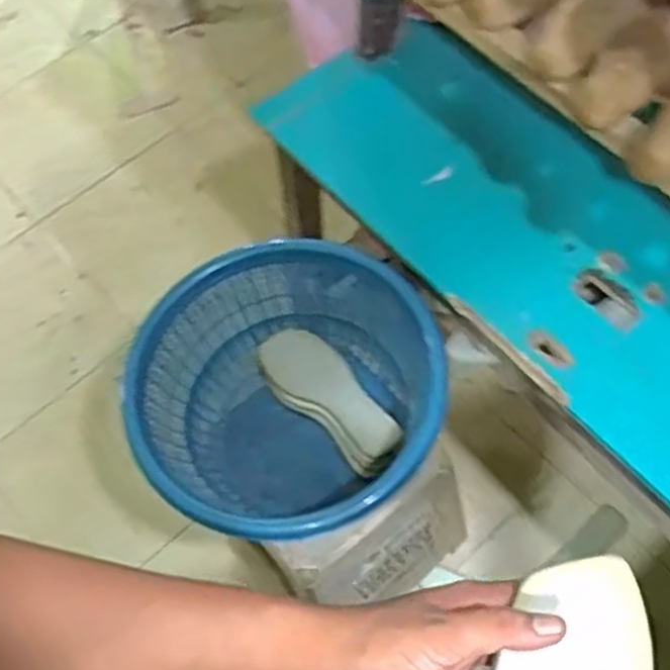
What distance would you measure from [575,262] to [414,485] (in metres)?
0.37

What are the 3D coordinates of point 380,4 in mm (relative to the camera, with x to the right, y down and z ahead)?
(65, -460, 1163)

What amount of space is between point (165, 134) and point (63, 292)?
19.87 inches

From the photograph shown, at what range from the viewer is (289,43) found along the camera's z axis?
2.06m

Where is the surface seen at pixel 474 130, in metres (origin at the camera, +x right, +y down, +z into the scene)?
(0.187, -0.271, 1.088)

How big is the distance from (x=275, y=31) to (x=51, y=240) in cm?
74.6

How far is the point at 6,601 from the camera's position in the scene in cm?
38.2

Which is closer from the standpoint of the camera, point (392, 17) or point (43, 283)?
point (392, 17)

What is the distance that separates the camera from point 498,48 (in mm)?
868

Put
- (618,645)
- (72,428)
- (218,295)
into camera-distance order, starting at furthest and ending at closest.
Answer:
(72,428) → (218,295) → (618,645)

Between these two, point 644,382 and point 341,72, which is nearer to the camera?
point 644,382

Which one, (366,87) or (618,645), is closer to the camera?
(618,645)

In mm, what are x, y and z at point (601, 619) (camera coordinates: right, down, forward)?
(145, 155, 422)

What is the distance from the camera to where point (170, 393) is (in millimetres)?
1078

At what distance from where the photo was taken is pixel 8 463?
165.8 cm

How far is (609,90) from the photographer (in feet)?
2.53

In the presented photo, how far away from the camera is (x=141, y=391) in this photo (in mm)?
1021

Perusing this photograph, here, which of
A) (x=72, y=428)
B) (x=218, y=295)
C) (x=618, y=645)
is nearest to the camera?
(x=618, y=645)

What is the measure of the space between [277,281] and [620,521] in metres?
0.78

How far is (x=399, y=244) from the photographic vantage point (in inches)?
45.17

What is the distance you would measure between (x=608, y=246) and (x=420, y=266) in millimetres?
259

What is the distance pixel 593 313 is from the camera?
1.00 meters

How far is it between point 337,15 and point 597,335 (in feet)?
1.94
